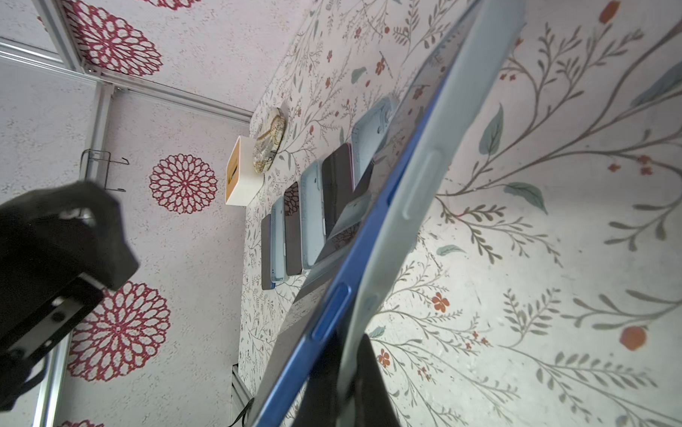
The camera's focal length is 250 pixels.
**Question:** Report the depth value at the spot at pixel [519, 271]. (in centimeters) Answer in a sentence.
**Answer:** The spot at pixel [519, 271] has a depth from the camera of 15.3 centimeters.

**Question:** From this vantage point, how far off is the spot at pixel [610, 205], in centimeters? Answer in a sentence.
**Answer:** The range from the camera to the spot at pixel [610, 205] is 12.1 centimeters.

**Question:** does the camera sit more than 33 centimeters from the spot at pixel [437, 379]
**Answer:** no

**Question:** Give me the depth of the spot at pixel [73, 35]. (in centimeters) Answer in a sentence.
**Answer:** In camera coordinates, the spot at pixel [73, 35] has a depth of 56.1 centimeters.

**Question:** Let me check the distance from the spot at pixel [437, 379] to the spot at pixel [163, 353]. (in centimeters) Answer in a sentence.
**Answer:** The spot at pixel [437, 379] and the spot at pixel [163, 353] are 74.9 centimeters apart.

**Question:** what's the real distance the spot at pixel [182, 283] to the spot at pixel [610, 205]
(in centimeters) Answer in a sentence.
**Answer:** Between the spot at pixel [182, 283] and the spot at pixel [610, 205], the distance is 84.8 centimeters.

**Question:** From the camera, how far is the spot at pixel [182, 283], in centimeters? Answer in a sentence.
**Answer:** Seen from the camera, the spot at pixel [182, 283] lies at a depth of 71.9 centimeters.

